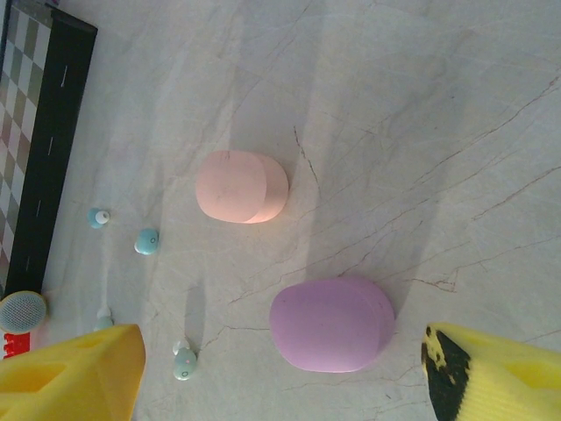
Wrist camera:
fingertips to the purple case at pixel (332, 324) under 4.3 inches? Answer in JSON.
Answer: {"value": true}
What forward advance puts the fingertips level with the earbuds in inches? Answer in JSON.
Answer: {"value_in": 6.6}
How far must I translate sideways so my jaws align with the earbuds in inches? Answer in JSON. Use signs: + is left.
Answer: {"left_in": 4.2}
